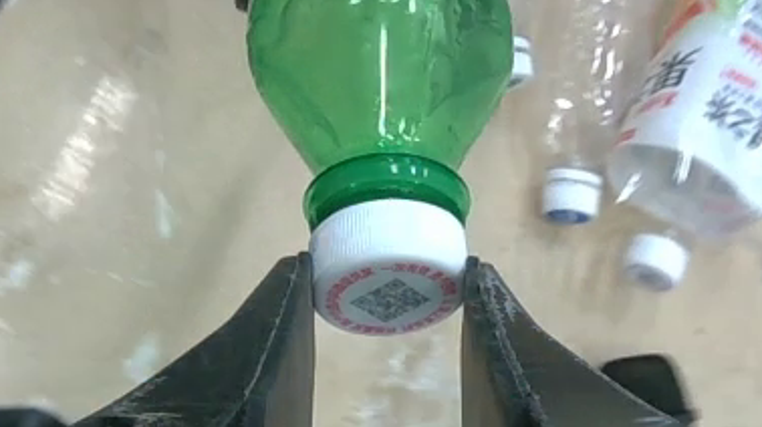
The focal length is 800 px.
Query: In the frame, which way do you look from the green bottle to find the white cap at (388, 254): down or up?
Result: down
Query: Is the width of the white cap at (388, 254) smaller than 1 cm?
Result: no
